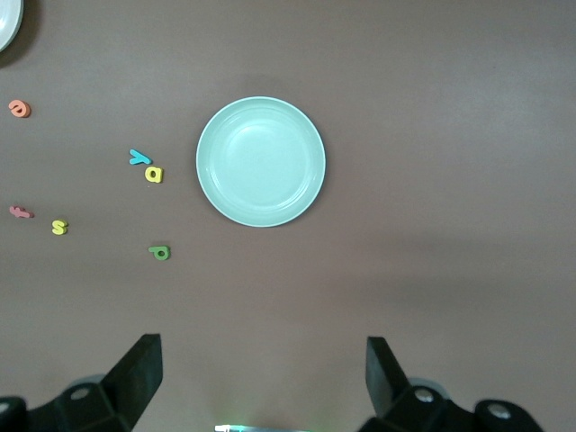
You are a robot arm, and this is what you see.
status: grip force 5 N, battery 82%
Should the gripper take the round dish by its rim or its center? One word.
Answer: Rim
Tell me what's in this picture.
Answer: A gripper's two black fingers are over a plain grayish surface with a light teal plate, a few small colorful letters, and part of a pale round item in the top left corner.
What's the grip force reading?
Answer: The grip force is 5 N.
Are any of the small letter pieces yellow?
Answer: Yes, some of the small letters are yellow.
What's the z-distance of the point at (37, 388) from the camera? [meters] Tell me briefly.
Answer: Depth: 0.657 m.
